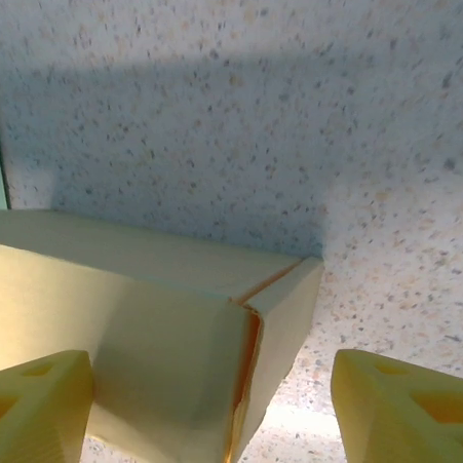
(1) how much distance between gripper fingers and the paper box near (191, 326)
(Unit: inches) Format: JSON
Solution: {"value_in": 0.6}
